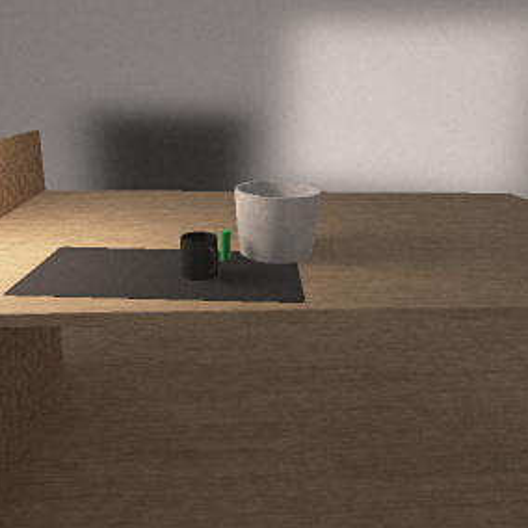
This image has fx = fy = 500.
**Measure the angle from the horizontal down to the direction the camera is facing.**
20 deg

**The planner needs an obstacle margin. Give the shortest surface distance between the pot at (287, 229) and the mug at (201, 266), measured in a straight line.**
10.6 cm

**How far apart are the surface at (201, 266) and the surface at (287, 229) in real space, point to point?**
22.7 cm

